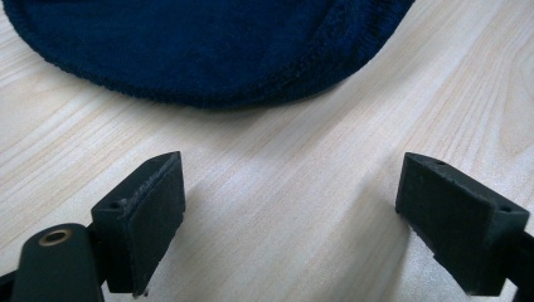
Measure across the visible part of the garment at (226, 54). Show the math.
Physical span ≈ 14.9 cm
Edges: (39, 54), (375, 54)
Span in the image = 375 - 39 = 336 px
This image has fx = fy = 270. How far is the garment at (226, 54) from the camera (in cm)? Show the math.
Distance from the camera = focal length × physical span / span in the image = 270 × 14.9 / 336 = 12.0 cm
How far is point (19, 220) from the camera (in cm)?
10.1
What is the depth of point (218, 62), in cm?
12.8
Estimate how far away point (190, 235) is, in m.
0.099
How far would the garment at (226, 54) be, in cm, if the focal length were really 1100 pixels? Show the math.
Distance from the camera = focal length × physical span / span in the image = 1100 × 14.9 / 336 = 48.8 cm
